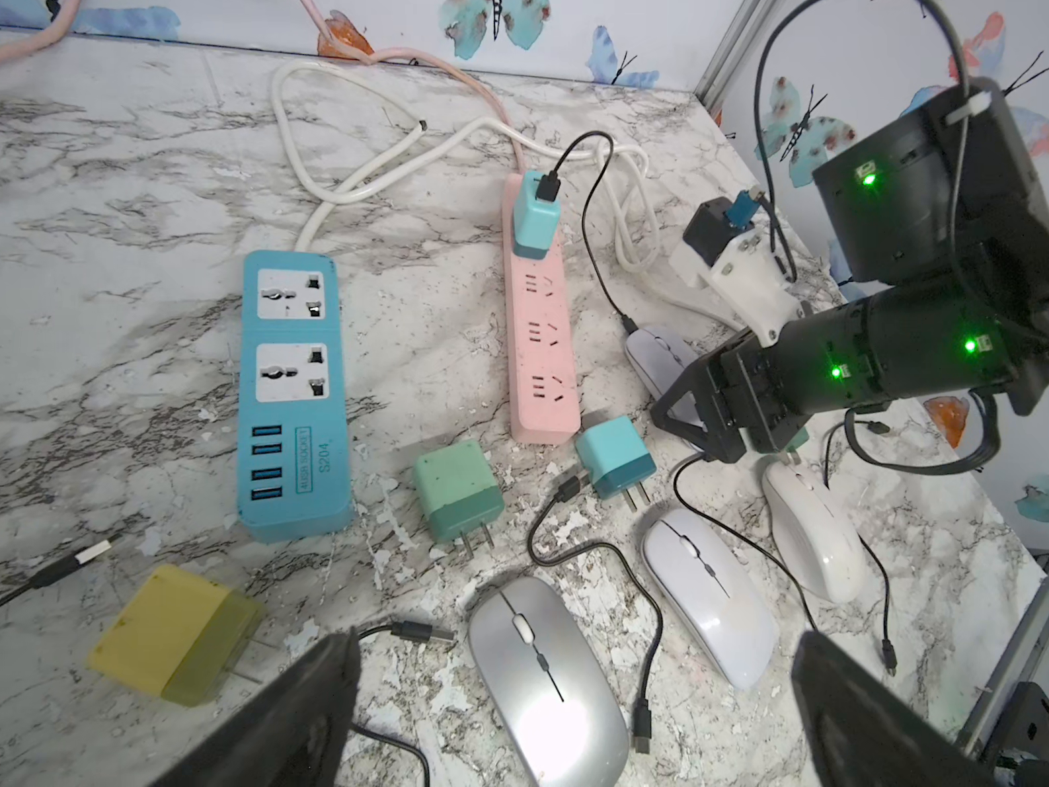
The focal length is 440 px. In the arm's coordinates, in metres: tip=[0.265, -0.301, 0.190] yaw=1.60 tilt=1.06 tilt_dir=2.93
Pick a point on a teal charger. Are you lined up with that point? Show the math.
Teal charger: pixel (533, 213)
Where the gripper would land, going straight down: (441, 672)
Gap right in the picture ≈ 0.017 m
Gap up in the picture ≈ 0.262 m
Picture right, in the arm's axes = (cos(yaw), sin(yaw)) = (cos(1.60), sin(1.60)) = (-0.029, 1.000)
Picture up, in the arm's axes = (-sin(yaw), cos(yaw)) = (-1.000, -0.029)
Move = gap right * picture right + gap up * picture up = 0.017 * (-0.029, 1.000) + 0.262 * (-1.000, -0.029) = (-0.262, 0.009) m
New position = tip + move = (0.265, -0.301) + (-0.262, 0.009) = (0.003, -0.292) m
Length of the move = sqrt((-0.262)^2 + 0.009^2) = 0.262 m
Lined up (within 0.02 m)? 0.262 >= 0.02, so no
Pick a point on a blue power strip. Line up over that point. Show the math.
Blue power strip: pixel (291, 406)
Where the gripper would land, going straight down: (441, 672)
Gap right in the picture ≈ -0.099 m
Gap up in the picture ≈ 0.114 m
Picture right, in the arm's axes = (cos(yaw), sin(yaw)) = (cos(1.60), sin(1.60)) = (-0.029, 1.000)
Picture up, in the arm's axes = (-sin(yaw), cos(yaw)) = (-1.000, -0.029)
Move = gap right * picture right + gap up * picture up = -0.099 * (-0.029, 1.000) + 0.114 * (-1.000, -0.029) = (-0.111, -0.102) m
New position = tip + move = (0.265, -0.301) + (-0.111, -0.102) = (0.154, -0.403) m
Length of the move = sqrt((-0.111)^2 + (-0.102)^2) = 0.151 m
Lined up before moving (within 0.02 m)? 0.151 >= 0.02, so no
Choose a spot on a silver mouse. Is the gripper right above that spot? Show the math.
Silver mouse: pixel (544, 673)
Where the gripper would land, going straight down: (441, 672)
Gap right in the picture ≈ 0.050 m
Gap up in the picture ≈ 0.000 m
Picture right, in the arm's axes = (cos(yaw), sin(yaw)) = (cos(1.60), sin(1.60)) = (-0.029, 1.000)
Picture up, in the arm's axes = (-sin(yaw), cos(yaw)) = (-1.000, -0.029)
Move = gap right * picture right + gap up * picture up = 0.050 * (-0.029, 1.000) + 0.000 * (-1.000, -0.029) = (-0.001, 0.050) m
New position = tip + move = (0.265, -0.301) + (-0.001, 0.050) = (0.264, -0.251) m
Length of the move = sqrt((-0.001)^2 + 0.050^2) = 0.050 m
Lined up (within 0.02 m)? 0.050 >= 0.02, so no
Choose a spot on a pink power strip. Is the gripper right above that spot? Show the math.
Pink power strip: pixel (540, 351)
Where the gripper would land, going straight down: (441, 672)
Gap right in the picture ≈ 0.038 m
Gap up in the picture ≈ 0.184 m
Picture right, in the arm's axes = (cos(yaw), sin(yaw)) = (cos(1.60), sin(1.60)) = (-0.029, 1.000)
Picture up, in the arm's axes = (-sin(yaw), cos(yaw)) = (-1.000, -0.029)
Move = gap right * picture right + gap up * picture up = 0.038 * (-0.029, 1.000) + 0.184 * (-1.000, -0.029) = (-0.185, 0.033) m
New position = tip + move = (0.265, -0.301) + (-0.185, 0.033) = (0.080, -0.268) m
Length of the move = sqrt((-0.185)^2 + 0.033^2) = 0.188 m
Lined up (within 0.02 m)? 0.188 >= 0.02, so no
